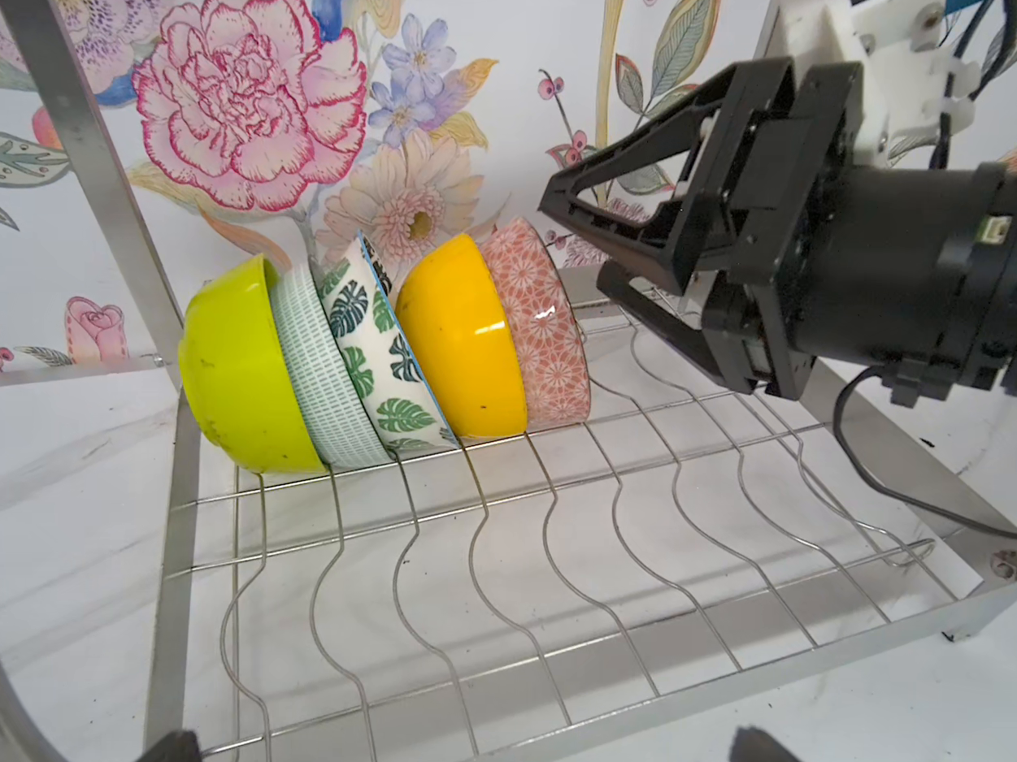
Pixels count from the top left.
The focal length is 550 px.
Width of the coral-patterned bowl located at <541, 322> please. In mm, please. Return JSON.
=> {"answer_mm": 31}
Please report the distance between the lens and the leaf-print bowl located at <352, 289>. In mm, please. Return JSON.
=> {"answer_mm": 259}
